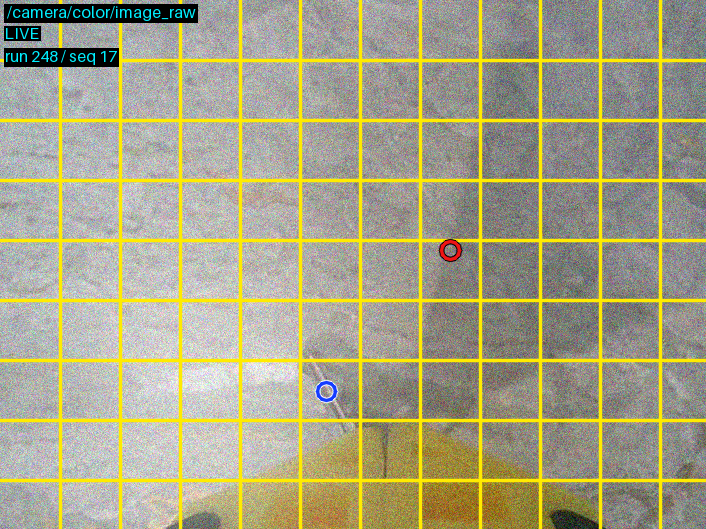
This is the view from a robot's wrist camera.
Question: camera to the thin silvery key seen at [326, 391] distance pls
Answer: About 0.100 m.

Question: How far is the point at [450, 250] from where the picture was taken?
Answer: About 0.090 m.

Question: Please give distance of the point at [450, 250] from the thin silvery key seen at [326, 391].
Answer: About 0.035 m.

